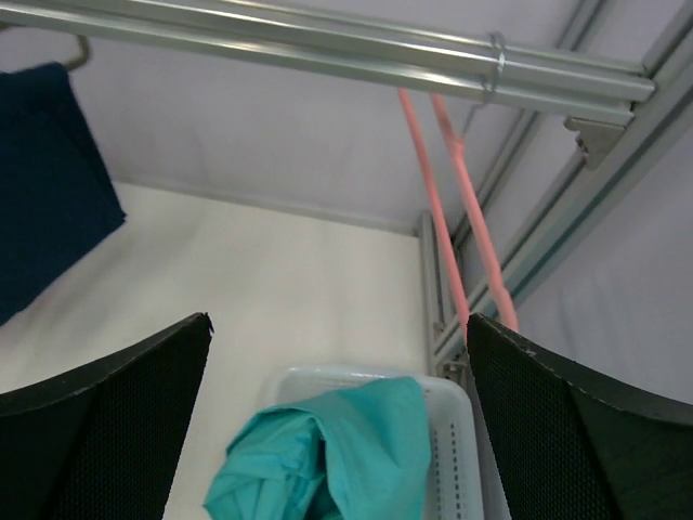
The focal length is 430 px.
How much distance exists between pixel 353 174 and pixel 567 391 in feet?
2.369

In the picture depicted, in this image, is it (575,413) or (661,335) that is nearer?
(575,413)

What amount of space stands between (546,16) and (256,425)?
0.594 meters

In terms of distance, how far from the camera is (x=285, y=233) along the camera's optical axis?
2.656 feet

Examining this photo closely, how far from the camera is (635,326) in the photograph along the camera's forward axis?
14.08 inches

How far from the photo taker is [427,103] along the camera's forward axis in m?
0.645

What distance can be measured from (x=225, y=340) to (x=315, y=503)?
0.301 metres

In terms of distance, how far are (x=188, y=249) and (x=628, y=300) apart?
0.661 m

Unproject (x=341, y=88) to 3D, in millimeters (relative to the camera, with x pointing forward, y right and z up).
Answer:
(640, -7, 265)

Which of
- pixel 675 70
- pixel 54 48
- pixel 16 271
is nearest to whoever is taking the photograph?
pixel 675 70

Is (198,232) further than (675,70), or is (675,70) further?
(198,232)

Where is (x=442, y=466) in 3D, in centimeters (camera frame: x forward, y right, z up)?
(56.2, 12.8, -27.0)

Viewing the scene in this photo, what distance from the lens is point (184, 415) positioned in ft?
0.415

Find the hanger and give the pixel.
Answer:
(466, 181)

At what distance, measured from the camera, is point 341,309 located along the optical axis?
730mm

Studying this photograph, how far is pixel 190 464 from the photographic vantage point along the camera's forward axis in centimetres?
56.4

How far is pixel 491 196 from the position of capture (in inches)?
29.51

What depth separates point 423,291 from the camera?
30.45 inches

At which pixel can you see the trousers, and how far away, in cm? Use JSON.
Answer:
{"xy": [336, 456], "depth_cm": 36.8}
